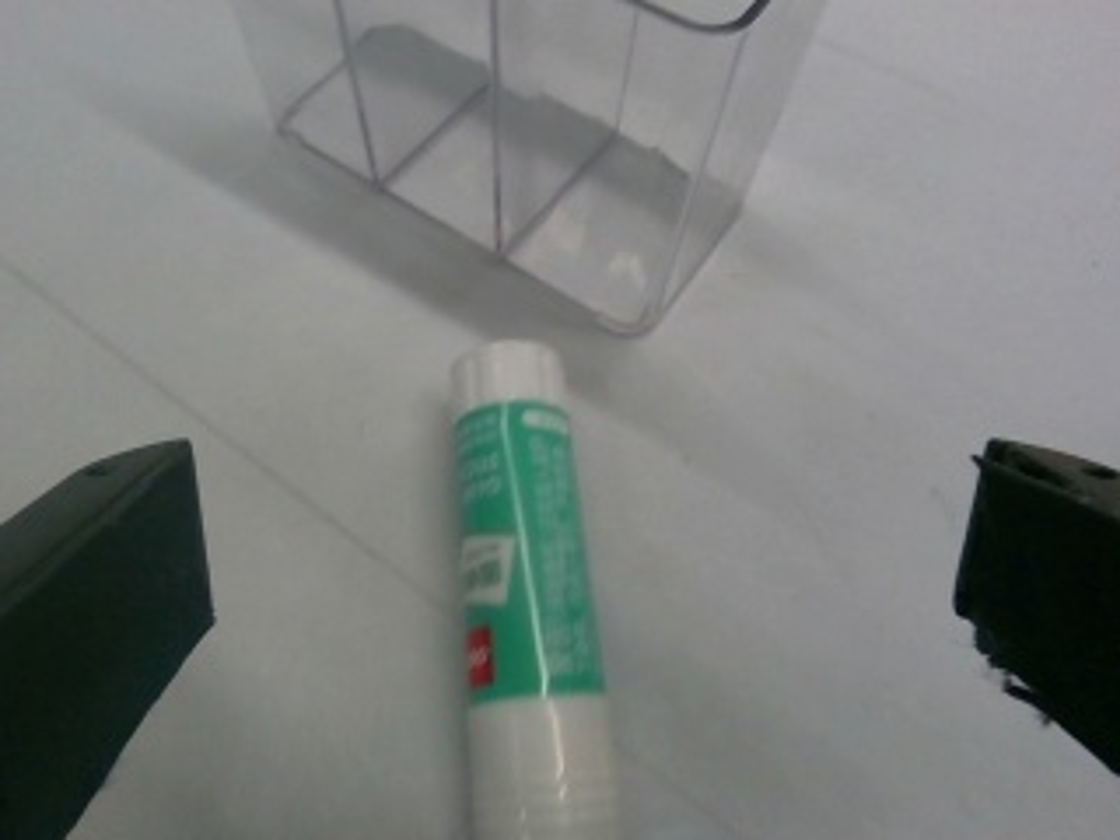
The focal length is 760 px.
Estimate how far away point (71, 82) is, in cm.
22.9
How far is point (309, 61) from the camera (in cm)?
18.1
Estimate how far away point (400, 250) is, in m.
0.201
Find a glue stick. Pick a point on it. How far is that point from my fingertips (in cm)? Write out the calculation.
Where the fingertips would meet: at (569, 477), depth ≈ 11.2 cm
Glue stick: at (523, 579), depth ≈ 13.8 cm
Ahead = object depth - fingertip depth = 13.8 - 11.2 = 2.6 cm
Right of the fingertips ≈ -0.6 cm
Down from the fingertips ≈ 2.0 cm
Straight-line distance = √(ahead² + right² + down²) = √(2.6² + (-0.6)² + 2.0²) = 3.3 cm
